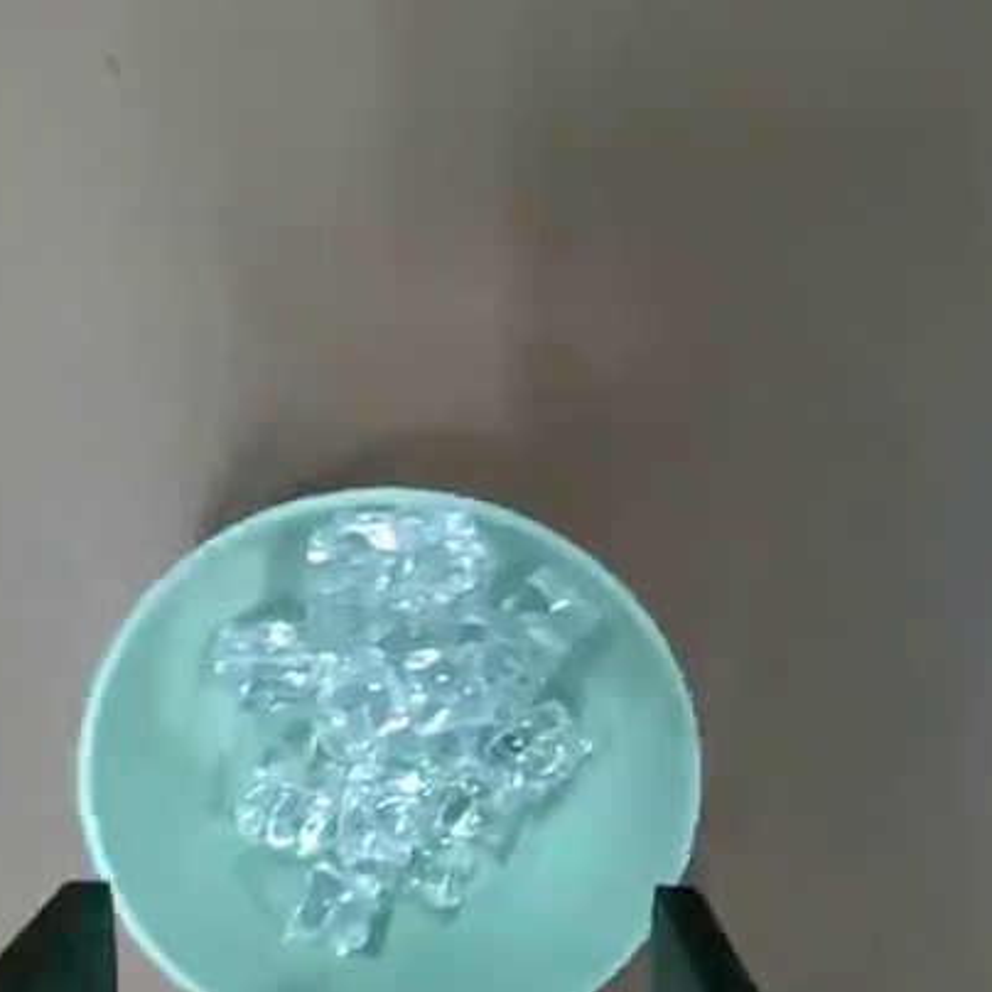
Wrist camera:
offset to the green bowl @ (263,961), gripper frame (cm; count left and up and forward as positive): [4, -5, 7]
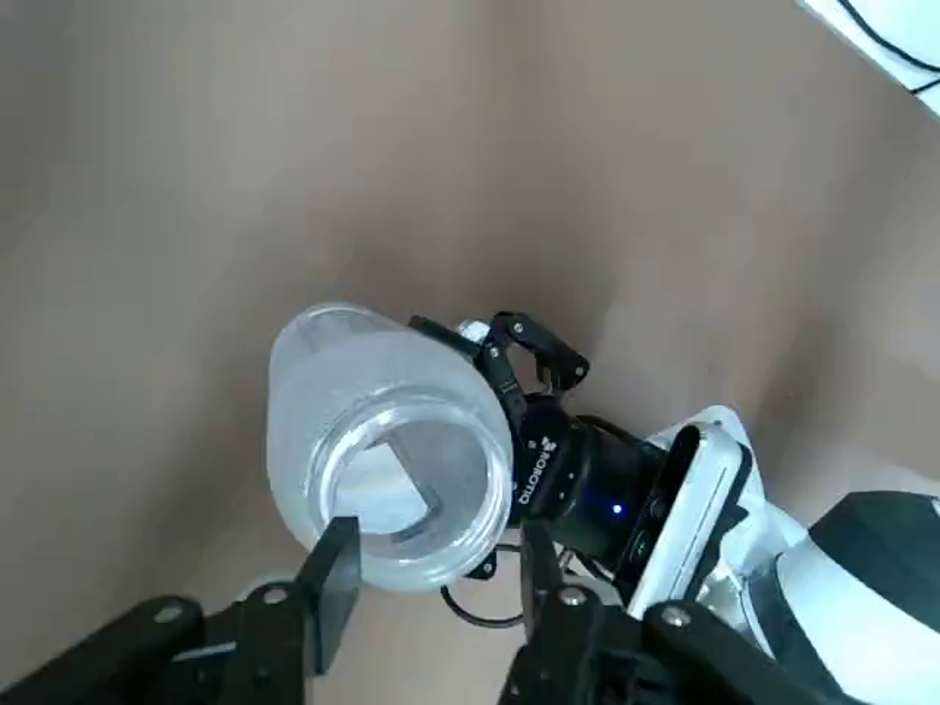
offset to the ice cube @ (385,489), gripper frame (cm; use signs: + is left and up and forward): [2, 1, 3]
